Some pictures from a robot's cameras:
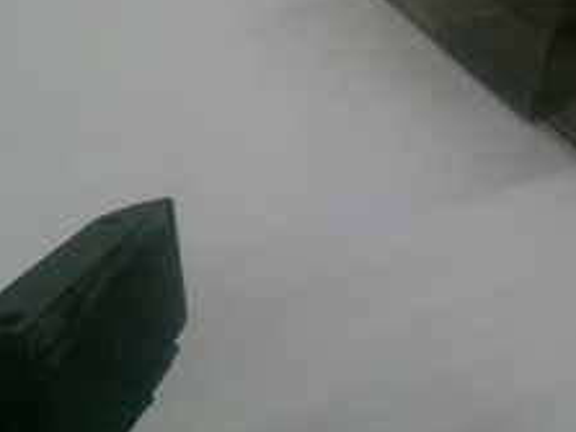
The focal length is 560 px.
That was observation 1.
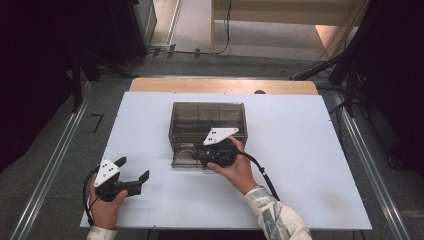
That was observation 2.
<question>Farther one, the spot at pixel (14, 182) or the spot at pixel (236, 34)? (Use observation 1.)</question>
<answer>The spot at pixel (236, 34) lies farther out.</answer>
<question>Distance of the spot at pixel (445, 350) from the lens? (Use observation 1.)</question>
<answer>The depth is 13.7 cm.</answer>
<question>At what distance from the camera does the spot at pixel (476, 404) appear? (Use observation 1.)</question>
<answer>Its depth is about 12.6 cm.</answer>
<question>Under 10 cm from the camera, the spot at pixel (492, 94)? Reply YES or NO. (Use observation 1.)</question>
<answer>NO.</answer>
